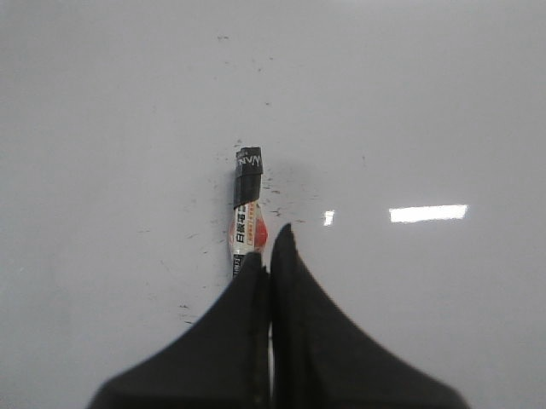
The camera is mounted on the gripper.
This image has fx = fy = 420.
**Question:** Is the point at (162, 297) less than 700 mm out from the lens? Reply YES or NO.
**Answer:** YES

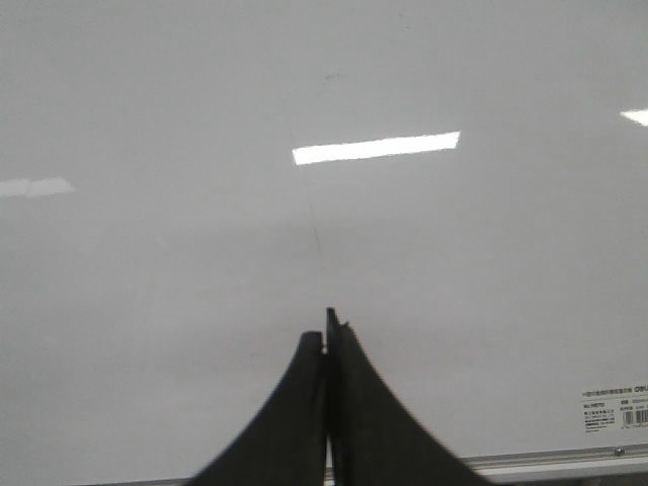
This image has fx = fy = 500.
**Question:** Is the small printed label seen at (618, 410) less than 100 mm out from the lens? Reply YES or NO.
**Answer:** NO

